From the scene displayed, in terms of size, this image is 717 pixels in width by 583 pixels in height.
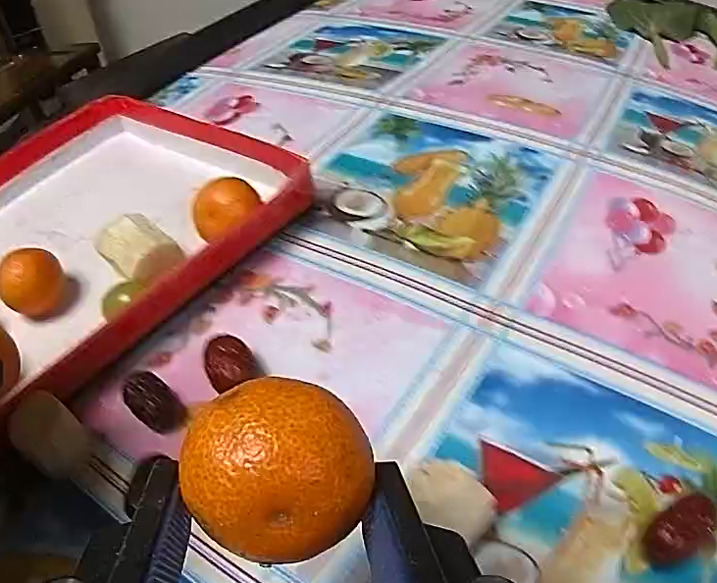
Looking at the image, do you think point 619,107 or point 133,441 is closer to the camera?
point 133,441

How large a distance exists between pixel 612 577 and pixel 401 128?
29.4cm

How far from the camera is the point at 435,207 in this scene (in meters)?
0.322

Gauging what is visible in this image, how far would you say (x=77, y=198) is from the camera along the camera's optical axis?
1.154 ft

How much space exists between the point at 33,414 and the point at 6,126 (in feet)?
4.589

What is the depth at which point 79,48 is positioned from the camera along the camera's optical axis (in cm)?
142.7

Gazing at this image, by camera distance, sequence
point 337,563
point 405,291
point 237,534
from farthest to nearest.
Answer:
point 405,291 → point 337,563 → point 237,534

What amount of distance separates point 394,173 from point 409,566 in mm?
287

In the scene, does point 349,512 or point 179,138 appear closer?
point 349,512

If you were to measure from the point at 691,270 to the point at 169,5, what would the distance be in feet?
6.347

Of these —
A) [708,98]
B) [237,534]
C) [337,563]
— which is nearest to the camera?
[237,534]

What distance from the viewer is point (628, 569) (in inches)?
6.97

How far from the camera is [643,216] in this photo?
0.305 m

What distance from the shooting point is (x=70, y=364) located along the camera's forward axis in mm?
223

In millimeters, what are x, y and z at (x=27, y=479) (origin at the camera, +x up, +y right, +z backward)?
(-77, -134, -212)

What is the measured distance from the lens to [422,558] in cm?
8.5

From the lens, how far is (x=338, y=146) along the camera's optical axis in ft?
1.223

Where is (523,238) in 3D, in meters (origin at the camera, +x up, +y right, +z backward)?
(0.027, 0.084, -0.299)

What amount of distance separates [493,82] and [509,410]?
28.6cm

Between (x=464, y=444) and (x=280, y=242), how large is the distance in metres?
0.146

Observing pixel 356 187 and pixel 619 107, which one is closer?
pixel 356 187

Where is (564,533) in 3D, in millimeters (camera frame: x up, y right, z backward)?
(-82, 74, -189)

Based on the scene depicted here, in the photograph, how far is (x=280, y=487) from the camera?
97 mm
